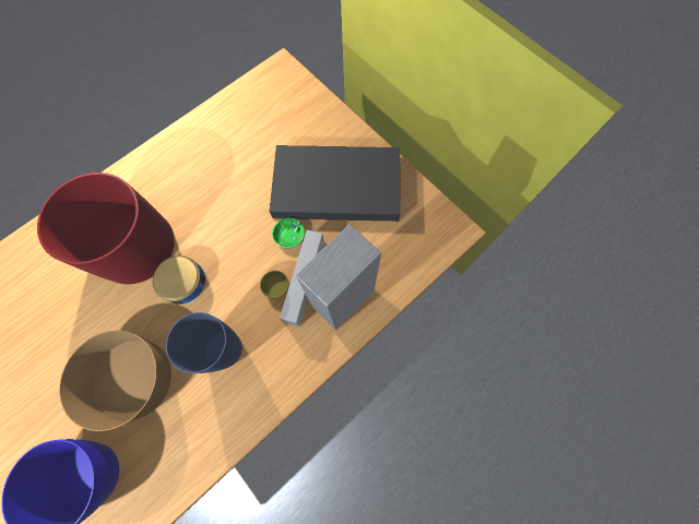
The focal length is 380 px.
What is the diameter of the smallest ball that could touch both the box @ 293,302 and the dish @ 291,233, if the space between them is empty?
Approximately 0.01 m.
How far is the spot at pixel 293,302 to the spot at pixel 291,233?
Approximately 0.15 m.
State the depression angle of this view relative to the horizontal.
Approximately 72°.
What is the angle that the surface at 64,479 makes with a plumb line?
Approximately 90°.
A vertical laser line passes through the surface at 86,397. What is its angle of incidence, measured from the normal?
Approximately 82°.
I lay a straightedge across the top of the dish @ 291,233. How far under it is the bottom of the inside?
Approximately 0.01 m.
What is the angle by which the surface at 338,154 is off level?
Approximately 0°.
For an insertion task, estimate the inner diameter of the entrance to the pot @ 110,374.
Approximately 0.15 m.
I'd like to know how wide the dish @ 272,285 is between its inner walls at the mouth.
Approximately 0.05 m.
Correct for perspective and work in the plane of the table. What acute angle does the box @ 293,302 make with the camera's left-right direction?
Approximately 76°.
